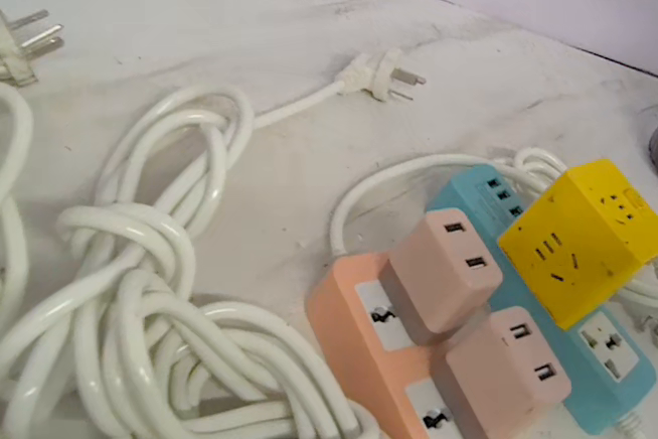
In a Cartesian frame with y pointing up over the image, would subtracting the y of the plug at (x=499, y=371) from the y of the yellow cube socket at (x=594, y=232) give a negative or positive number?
positive

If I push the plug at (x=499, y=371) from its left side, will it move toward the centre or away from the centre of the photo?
away from the centre

